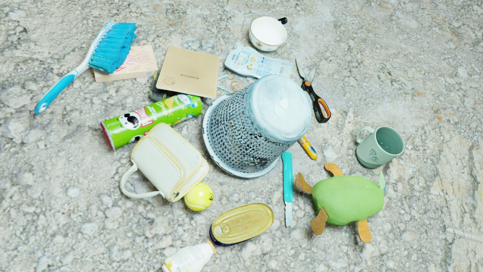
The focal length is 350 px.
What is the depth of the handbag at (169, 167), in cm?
75.6
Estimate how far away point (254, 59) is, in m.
0.98
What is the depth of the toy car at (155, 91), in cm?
89.0
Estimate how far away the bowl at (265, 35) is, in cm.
103.8
